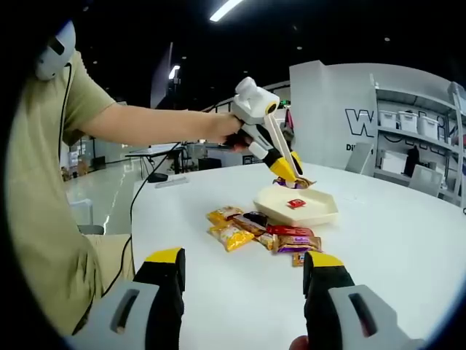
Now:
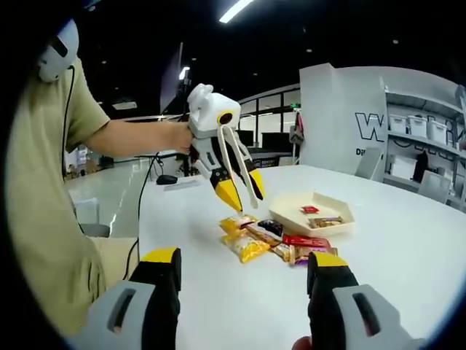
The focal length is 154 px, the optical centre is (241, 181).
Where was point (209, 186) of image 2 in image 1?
[198, 182]
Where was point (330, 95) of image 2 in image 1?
[320, 91]
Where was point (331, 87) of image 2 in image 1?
[321, 84]
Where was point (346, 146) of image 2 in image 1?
[335, 142]
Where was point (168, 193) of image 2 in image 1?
[159, 190]
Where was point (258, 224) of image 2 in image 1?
[244, 215]
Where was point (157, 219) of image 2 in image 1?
[149, 215]
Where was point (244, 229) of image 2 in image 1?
[230, 220]
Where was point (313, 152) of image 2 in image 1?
[303, 147]
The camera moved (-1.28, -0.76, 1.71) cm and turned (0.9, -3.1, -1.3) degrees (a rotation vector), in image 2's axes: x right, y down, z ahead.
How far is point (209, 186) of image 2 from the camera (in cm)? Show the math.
In image 1: (198, 182)
Lens distortion: small
Corrected for the turn = (198, 182) rotated by (-0.9, 3.1, 1.3) degrees = (207, 184)
Parallax in x = 207 − 209 = -2 px, too small to triangulate
Depth ≈ 58.5 cm
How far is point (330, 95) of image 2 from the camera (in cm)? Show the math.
In image 1: (320, 91)
Lens distortion: too large to triangulate
Depth ≈ 209.4 cm
